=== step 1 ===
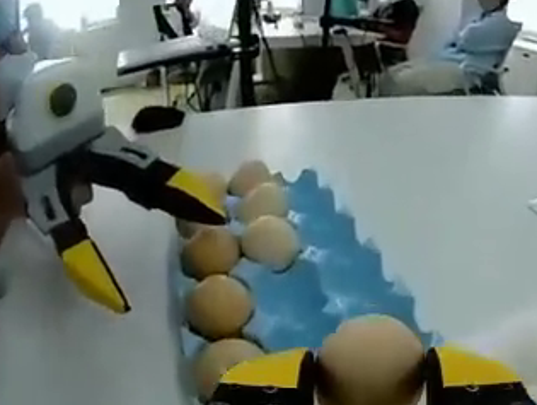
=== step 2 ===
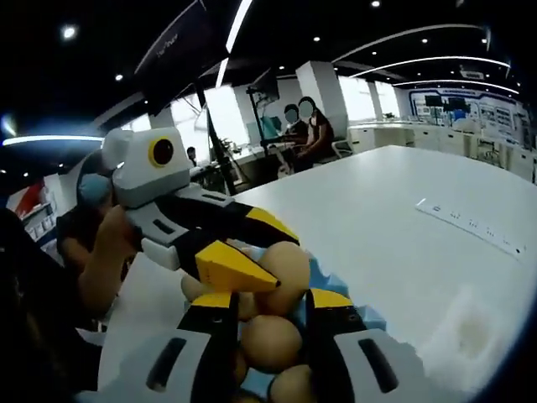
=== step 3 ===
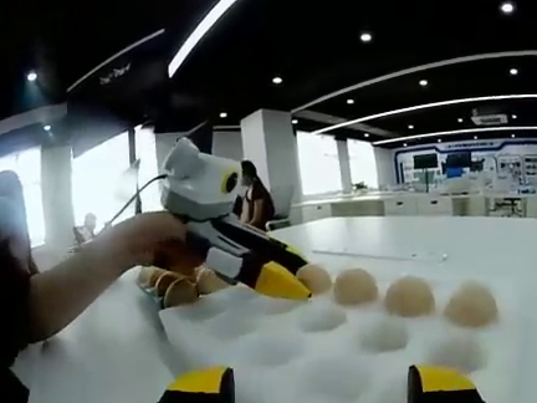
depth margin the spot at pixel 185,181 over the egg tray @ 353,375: 15 cm
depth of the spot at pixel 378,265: 39 cm
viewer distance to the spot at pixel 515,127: 403 cm
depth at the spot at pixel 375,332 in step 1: 11 cm
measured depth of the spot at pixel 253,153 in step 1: 50 cm
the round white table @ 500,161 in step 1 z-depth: 44 cm
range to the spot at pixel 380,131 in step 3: 576 cm
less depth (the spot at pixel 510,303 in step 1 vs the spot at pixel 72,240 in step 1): The spot at pixel 72,240 in step 1
